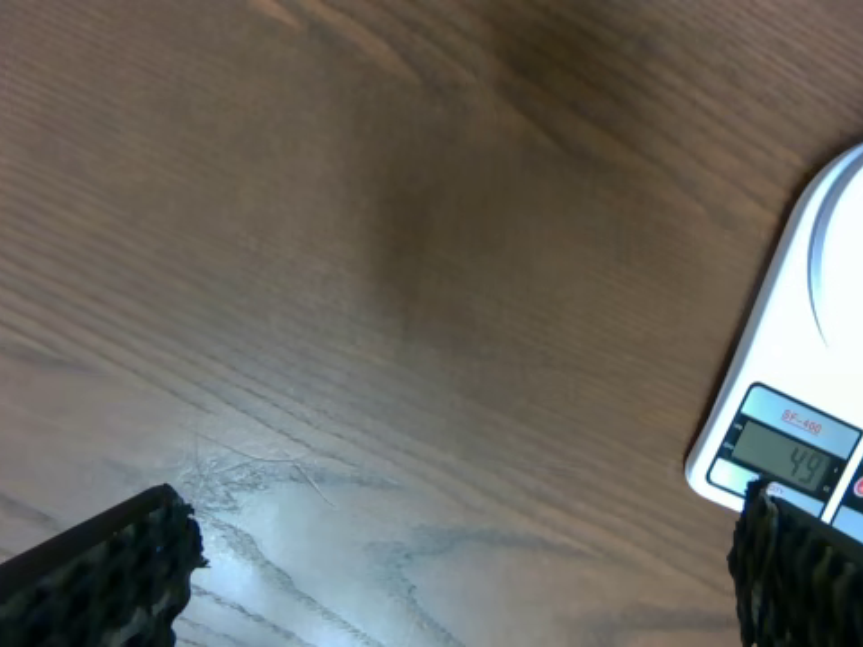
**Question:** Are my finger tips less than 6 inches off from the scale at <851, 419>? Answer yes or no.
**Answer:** no

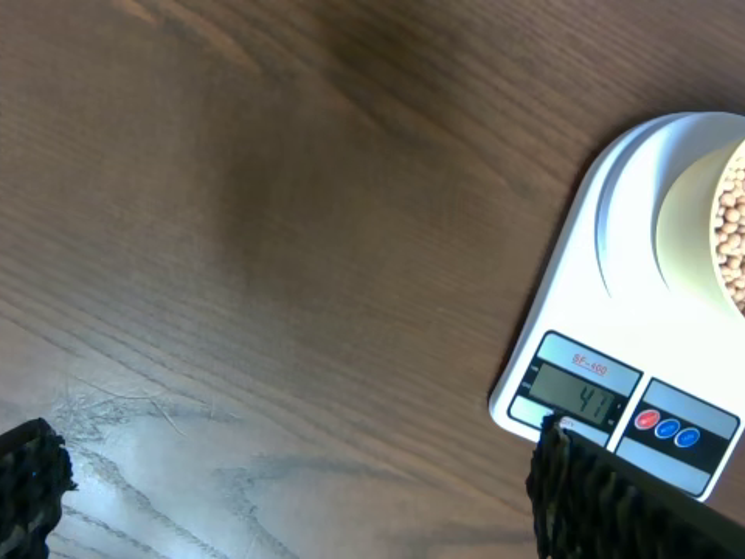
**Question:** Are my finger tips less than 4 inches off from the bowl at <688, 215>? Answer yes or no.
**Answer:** no

